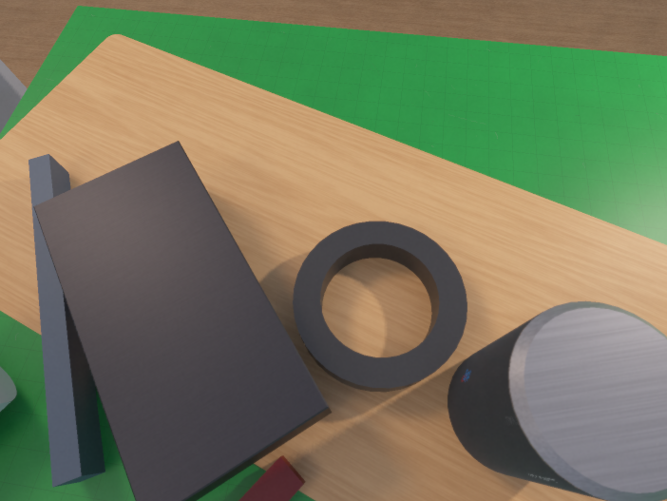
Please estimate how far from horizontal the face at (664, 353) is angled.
0 deg

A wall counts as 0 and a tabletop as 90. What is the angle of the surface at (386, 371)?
90 deg

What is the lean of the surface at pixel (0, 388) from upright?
0 deg

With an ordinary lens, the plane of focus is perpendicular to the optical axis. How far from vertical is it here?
65 deg

